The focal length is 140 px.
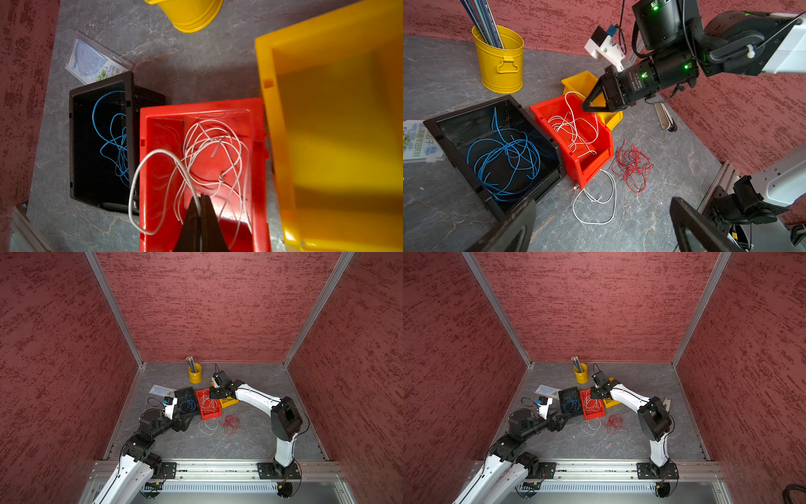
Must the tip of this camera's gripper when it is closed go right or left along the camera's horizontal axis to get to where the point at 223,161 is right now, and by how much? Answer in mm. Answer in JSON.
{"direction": "right", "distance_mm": 33}

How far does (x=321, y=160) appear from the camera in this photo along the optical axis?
15.2cm

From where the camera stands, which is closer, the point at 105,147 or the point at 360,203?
the point at 360,203

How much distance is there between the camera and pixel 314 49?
11.5cm

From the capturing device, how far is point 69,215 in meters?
0.325

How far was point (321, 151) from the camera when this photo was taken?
15.2 cm

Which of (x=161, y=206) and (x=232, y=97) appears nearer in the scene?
(x=161, y=206)

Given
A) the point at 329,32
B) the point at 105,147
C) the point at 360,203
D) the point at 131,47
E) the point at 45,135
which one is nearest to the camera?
the point at 329,32

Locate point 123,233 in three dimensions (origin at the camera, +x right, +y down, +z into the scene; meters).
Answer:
(-0.140, 0.190, 0.261)

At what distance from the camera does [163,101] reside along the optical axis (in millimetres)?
222

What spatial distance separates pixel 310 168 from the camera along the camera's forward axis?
15.5cm

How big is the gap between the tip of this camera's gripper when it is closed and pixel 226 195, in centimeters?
10.7

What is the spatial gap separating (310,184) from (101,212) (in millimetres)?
362

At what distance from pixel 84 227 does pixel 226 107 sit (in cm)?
39.4

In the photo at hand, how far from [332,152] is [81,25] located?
0.514 m

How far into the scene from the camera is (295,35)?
10.0 centimetres

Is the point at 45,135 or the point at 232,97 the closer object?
the point at 232,97

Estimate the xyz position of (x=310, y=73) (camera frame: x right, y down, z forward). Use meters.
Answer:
(0.124, -0.052, 0.156)

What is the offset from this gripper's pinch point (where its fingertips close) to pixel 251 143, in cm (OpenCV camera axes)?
(4.0, -3.6, 1.4)

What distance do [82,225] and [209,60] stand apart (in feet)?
1.346

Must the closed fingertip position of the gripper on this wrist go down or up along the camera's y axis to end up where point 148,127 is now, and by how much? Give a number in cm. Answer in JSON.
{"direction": "up", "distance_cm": 4.7}

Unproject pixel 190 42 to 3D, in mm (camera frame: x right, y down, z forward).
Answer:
(-12, -116, 219)

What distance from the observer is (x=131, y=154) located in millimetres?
153

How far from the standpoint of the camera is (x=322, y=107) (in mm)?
152

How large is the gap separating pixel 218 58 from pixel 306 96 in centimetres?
11.7

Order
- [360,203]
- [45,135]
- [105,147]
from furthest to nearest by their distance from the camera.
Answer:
[45,135], [105,147], [360,203]

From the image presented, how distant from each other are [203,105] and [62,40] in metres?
0.459
